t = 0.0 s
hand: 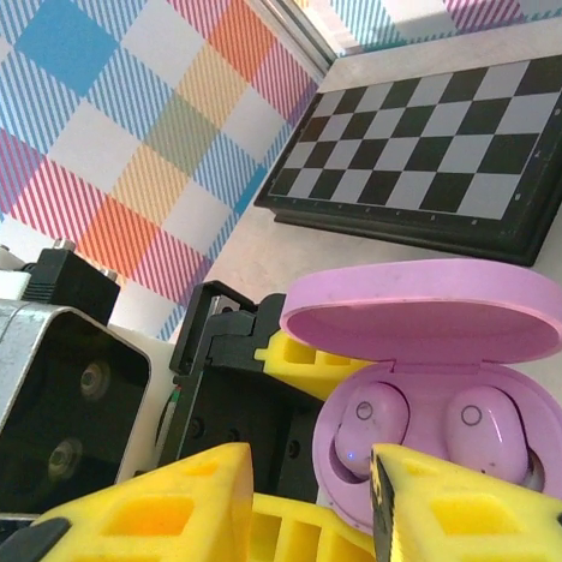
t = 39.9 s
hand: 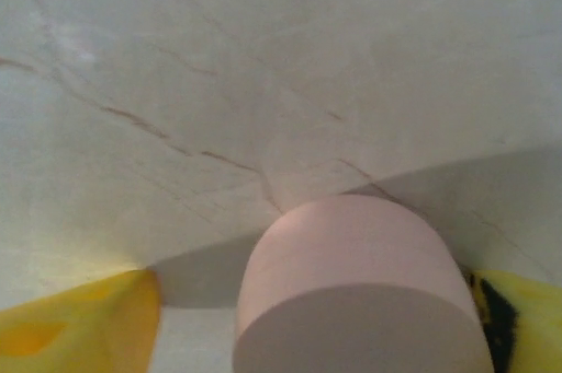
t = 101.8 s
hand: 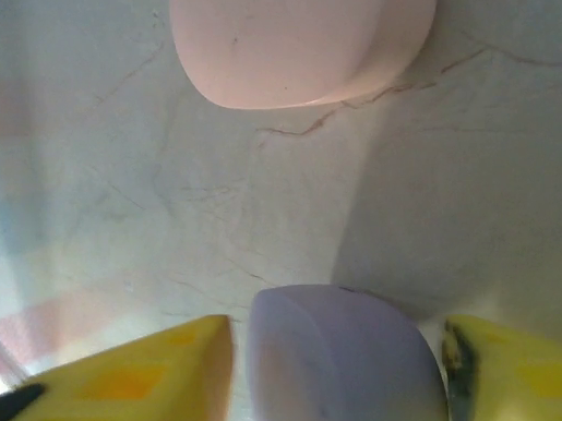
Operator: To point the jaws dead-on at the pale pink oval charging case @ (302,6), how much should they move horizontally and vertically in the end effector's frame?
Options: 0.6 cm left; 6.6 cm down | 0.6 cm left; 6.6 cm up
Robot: 0.6 cm left; 6.6 cm up
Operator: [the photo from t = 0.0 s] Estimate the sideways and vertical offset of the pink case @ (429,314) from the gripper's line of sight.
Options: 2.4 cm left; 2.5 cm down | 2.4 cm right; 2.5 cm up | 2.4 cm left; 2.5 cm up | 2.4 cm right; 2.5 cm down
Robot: 2.4 cm right; 2.5 cm up
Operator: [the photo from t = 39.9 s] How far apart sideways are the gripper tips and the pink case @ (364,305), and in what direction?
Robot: 0.7 cm right
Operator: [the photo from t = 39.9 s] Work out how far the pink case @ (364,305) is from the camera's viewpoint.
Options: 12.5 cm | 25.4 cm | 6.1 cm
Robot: 6.1 cm
